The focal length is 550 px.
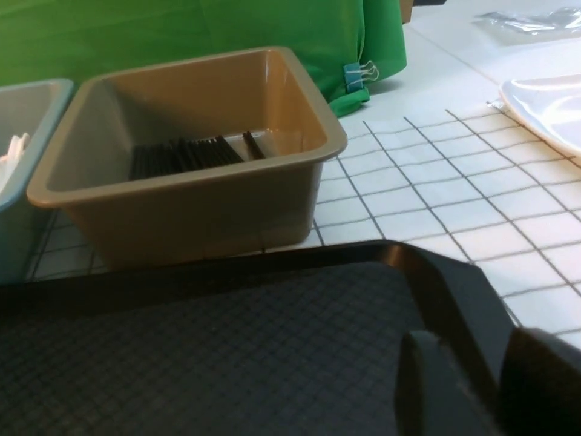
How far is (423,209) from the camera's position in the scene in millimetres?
474

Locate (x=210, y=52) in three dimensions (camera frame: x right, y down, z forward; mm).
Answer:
(-90, -186, 620)

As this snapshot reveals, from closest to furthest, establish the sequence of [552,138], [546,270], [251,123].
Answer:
[546,270] < [552,138] < [251,123]

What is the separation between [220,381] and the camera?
332 mm

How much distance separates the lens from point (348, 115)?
67.5cm

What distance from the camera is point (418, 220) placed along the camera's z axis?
1.510 feet

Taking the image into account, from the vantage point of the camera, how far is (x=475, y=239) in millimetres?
429

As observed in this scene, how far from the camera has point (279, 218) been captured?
43.1 cm

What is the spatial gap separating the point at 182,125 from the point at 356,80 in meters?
0.212

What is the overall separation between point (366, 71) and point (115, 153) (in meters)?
0.311

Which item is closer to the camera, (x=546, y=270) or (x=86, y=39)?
(x=546, y=270)

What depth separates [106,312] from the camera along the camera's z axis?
1.308ft

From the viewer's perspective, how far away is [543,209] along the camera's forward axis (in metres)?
0.452

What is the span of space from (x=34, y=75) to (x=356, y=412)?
518 millimetres

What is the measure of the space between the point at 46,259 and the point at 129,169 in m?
0.150

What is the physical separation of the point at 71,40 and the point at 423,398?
610mm

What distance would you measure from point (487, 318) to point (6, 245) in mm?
340

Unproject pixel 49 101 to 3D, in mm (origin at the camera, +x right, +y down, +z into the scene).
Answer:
(-262, -127, 594)

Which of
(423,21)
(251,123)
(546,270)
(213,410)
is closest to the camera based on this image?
(213,410)

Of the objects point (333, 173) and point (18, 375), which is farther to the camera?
point (333, 173)

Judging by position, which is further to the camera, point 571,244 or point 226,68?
point 226,68

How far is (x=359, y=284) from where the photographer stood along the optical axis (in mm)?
398

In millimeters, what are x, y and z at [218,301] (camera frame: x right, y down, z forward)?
(-53, 61, 398)
